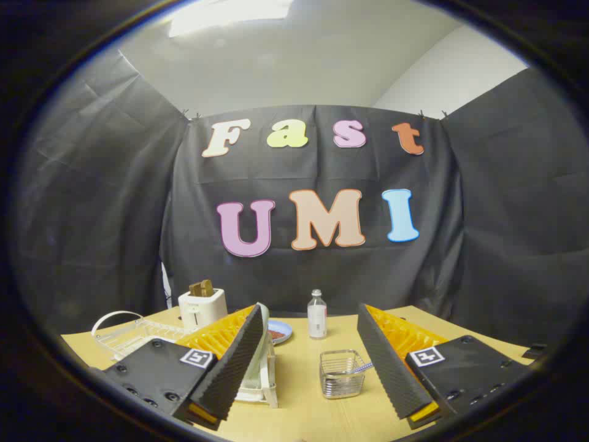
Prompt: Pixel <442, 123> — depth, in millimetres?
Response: Roughly 1020 mm from the viewpoint.

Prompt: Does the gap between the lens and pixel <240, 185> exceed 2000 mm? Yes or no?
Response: no

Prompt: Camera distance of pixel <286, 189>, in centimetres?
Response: I'd estimate 105.4 cm.

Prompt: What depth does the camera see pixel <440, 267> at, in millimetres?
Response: 843 mm.

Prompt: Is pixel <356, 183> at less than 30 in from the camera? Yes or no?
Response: no

